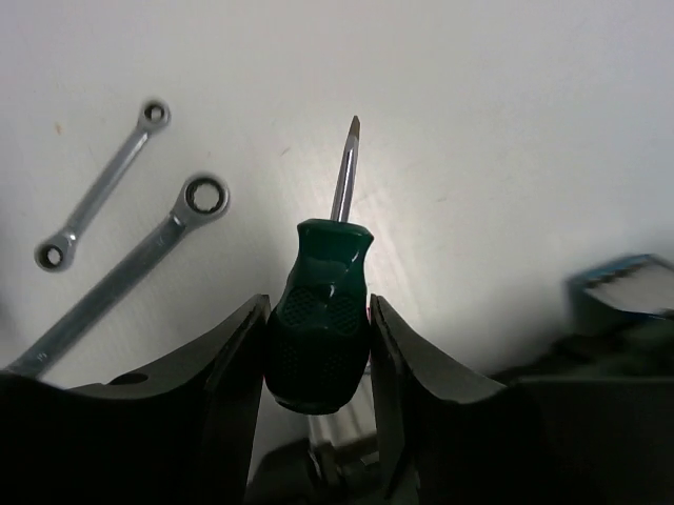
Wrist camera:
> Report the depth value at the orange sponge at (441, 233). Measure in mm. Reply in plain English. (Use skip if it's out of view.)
skip
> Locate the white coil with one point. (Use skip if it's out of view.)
skip
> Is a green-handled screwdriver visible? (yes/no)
yes
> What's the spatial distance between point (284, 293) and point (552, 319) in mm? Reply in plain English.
That's roughly 264 mm.
